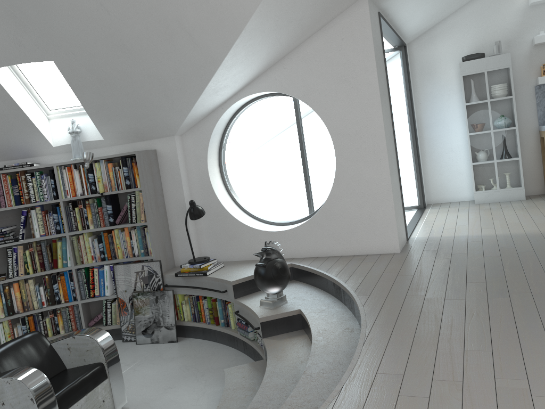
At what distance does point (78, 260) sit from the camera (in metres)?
5.27

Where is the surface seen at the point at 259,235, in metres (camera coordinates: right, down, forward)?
(-0.14, 0.49, 5.12)

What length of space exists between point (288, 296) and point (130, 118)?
2484 mm

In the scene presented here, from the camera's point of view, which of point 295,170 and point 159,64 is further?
point 295,170

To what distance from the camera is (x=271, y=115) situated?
3666 cm

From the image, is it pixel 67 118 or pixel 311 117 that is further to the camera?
pixel 311 117

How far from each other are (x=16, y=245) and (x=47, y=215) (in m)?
0.48

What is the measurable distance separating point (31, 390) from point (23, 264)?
2501 millimetres

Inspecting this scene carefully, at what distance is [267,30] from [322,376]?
272 centimetres

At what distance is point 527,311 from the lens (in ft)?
9.05

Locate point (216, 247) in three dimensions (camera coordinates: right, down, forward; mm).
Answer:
(-636, 646, 5346)

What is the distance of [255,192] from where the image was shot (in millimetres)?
25640

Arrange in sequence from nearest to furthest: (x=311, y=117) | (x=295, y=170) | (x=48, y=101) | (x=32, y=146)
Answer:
(x=32, y=146) < (x=48, y=101) < (x=295, y=170) < (x=311, y=117)

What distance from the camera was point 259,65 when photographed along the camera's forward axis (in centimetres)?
460

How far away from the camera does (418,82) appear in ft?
23.4

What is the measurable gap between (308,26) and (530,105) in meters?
3.99

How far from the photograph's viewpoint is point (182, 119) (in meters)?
4.91

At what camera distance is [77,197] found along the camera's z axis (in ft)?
17.0

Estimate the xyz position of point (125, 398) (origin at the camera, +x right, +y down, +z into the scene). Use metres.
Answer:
(-1.16, 1.64, 3.73)

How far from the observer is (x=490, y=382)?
6.77 feet

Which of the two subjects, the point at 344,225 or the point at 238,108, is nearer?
the point at 344,225

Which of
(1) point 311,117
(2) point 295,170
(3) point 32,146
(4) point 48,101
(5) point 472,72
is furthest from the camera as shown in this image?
(1) point 311,117

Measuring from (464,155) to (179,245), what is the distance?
4396 mm
